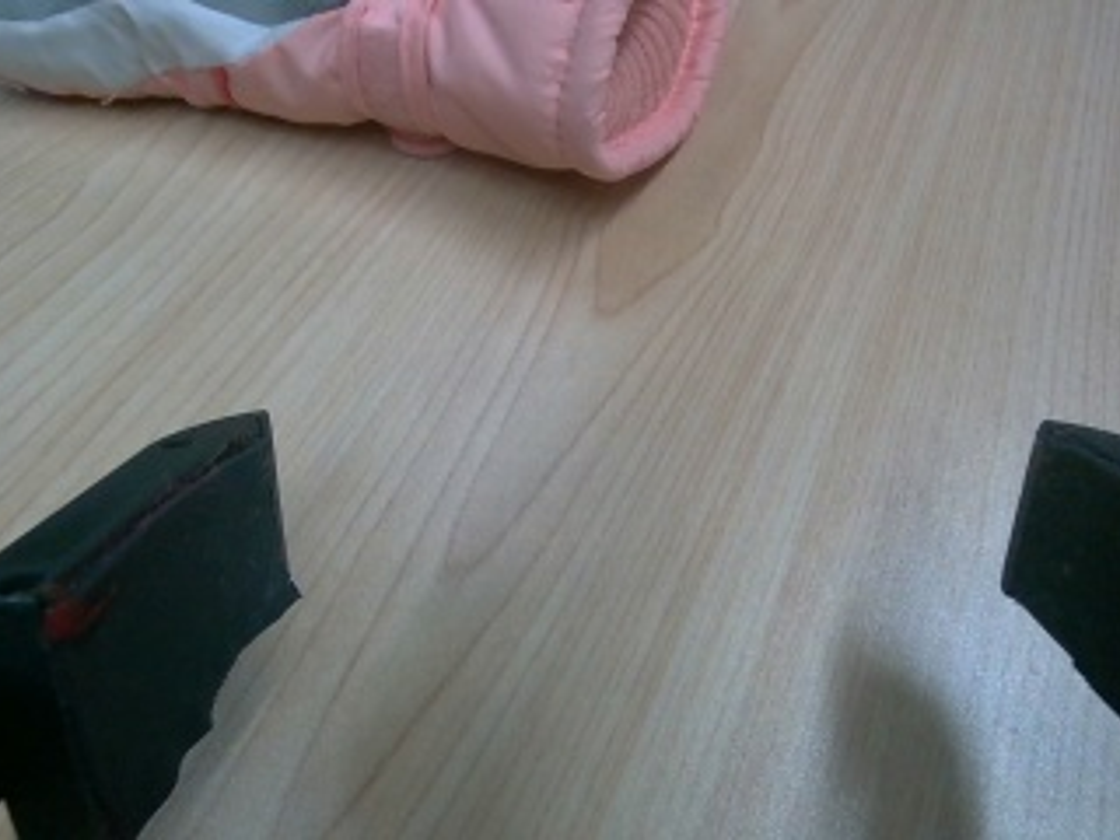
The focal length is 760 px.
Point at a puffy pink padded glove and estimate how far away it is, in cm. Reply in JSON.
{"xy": [551, 82], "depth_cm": 14.1}
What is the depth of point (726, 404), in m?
0.135
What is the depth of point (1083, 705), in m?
0.104
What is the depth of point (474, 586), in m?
0.117
